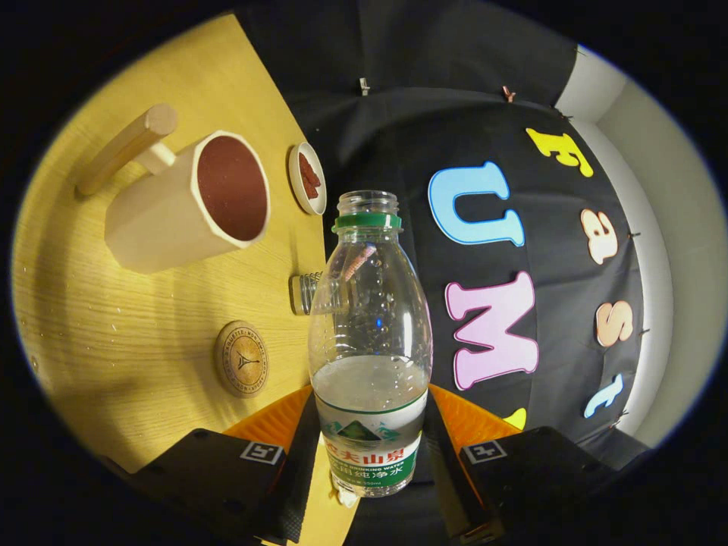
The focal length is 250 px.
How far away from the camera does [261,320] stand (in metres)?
0.311

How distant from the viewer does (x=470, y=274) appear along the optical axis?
2.101ft

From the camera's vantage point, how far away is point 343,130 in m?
0.784

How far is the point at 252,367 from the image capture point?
0.246m

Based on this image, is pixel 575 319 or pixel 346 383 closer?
pixel 346 383

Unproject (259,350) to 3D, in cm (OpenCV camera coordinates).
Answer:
(-12.9, 10.8, 27.3)

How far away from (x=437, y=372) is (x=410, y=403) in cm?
59.6

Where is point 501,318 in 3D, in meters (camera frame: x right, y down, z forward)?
(0.385, 0.145, 0.610)

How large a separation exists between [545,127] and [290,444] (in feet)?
4.555

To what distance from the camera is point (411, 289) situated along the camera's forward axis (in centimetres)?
10.6

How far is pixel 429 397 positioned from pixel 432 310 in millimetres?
542

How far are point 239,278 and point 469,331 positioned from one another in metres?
0.576

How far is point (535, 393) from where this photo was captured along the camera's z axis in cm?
56.3

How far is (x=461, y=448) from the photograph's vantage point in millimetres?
63

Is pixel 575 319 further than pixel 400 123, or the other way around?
pixel 400 123

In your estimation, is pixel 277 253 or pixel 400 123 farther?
pixel 400 123

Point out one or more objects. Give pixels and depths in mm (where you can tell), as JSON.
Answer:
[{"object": "black cloth wall", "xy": [368, 121], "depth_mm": 776}, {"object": "wooden table", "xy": [133, 334]}, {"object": "bottle", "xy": [369, 341], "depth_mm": 97}]

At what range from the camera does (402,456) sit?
0.094 meters
